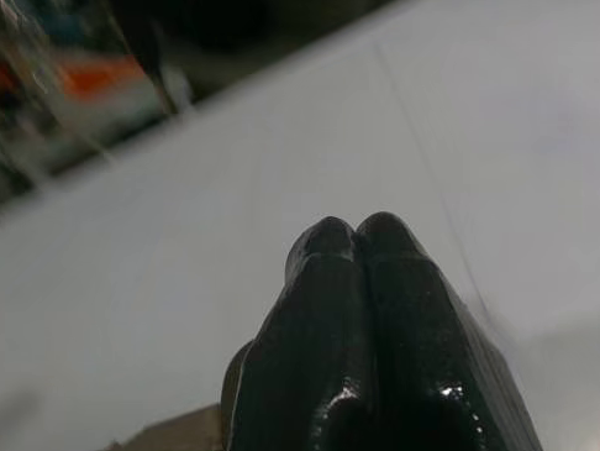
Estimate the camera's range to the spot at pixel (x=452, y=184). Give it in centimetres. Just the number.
28.7
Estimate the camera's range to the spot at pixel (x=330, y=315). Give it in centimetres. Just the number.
6.4
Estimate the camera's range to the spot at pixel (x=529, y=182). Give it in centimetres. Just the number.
27.6
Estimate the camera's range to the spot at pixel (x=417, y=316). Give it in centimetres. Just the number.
6.4
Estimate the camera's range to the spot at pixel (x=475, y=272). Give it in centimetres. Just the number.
22.7
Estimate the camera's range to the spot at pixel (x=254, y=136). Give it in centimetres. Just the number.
38.5
